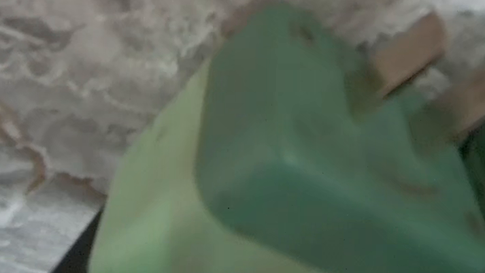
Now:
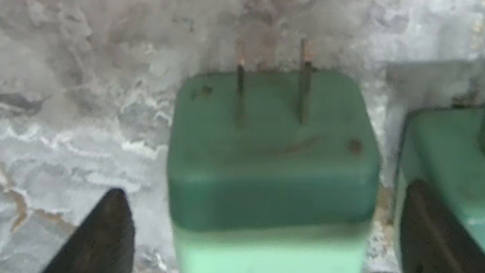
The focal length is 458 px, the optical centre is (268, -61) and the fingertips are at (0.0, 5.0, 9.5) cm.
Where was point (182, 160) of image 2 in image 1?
[286, 129]
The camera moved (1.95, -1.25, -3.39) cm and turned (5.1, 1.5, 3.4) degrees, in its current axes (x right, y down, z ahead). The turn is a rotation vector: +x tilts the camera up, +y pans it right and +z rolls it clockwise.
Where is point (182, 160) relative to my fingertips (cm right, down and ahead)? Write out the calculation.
Same point in image 1: (286, 129)
Lens distortion: small
Corrected for the turn = (286, 129) rotated by (-5.1, -1.5, -3.4) degrees = (287, 177)
Disparity in x = 287 − 182 = 105 px
Pixels from centre = 287 − 268 = 19 px
Depth = (focal length × move right − pixels from centre × move ahead) / disparity = (458 × 1.95 − 19 × (-3.39)) / 105 = (893.1 − (-64.41)) / 105 = 957.51 / 105 = 9.1 cm
Right of the camera ≈ -1.7 cm
Down from the camera ≈ 4.1 cm
From the fingertips = (right, down, depth) − fingertips = (-1.7, 4.1, 9.1) − (0.0, 5.0, 9.5) = (-1.7, -0.9, -0.4) cm
Between the fingers? maybe
